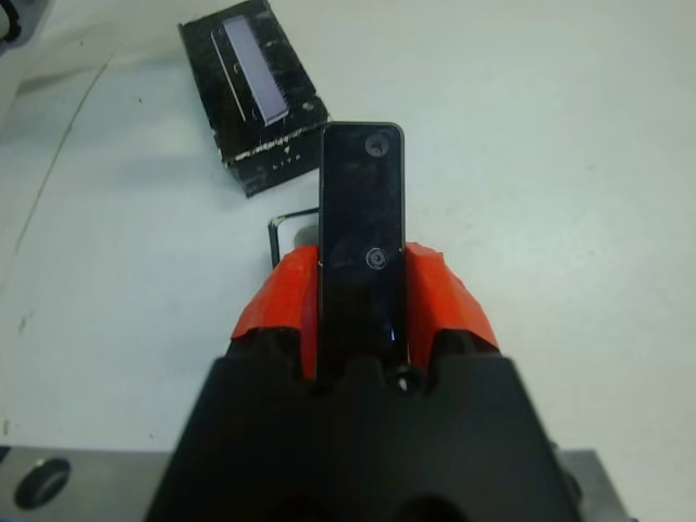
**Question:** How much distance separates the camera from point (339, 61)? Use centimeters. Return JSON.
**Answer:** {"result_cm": 19.9}

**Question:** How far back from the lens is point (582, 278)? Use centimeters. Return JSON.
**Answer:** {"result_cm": 13.7}

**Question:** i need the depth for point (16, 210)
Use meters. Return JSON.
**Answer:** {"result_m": 0.189}

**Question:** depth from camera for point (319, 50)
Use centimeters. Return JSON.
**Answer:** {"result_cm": 20.4}

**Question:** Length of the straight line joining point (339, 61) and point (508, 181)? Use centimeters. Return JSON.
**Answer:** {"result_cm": 12.8}

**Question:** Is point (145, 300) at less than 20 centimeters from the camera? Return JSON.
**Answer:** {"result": true}

